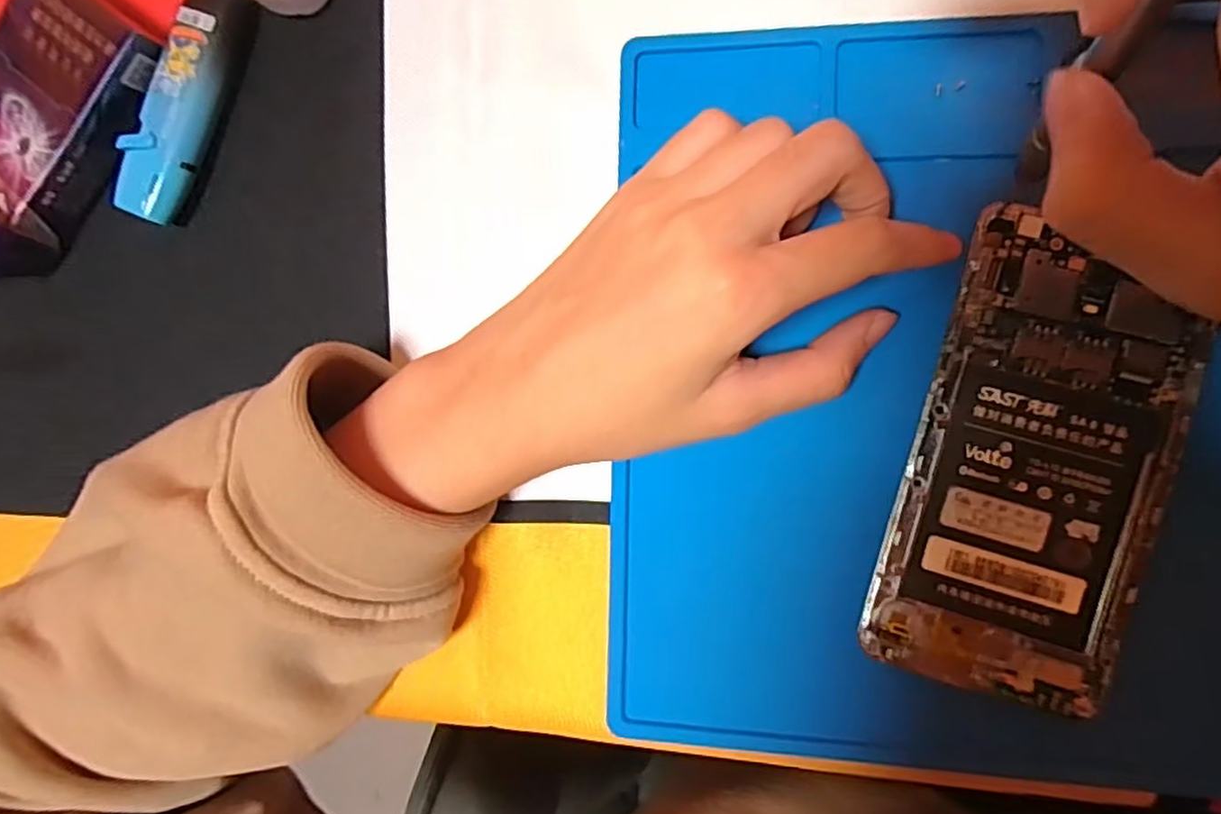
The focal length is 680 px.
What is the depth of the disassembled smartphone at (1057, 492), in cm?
20.1
